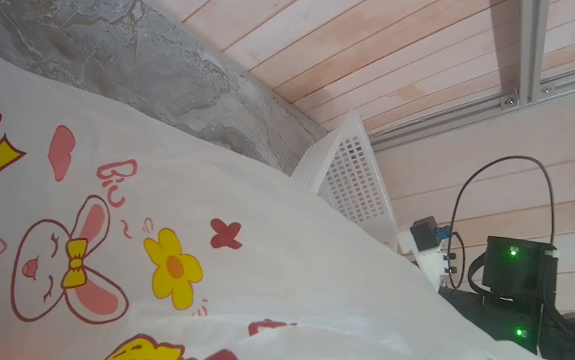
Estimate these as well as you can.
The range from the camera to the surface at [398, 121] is 0.841 m.
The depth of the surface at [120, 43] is 0.357 m.
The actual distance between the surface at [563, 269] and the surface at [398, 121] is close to 0.415 m.
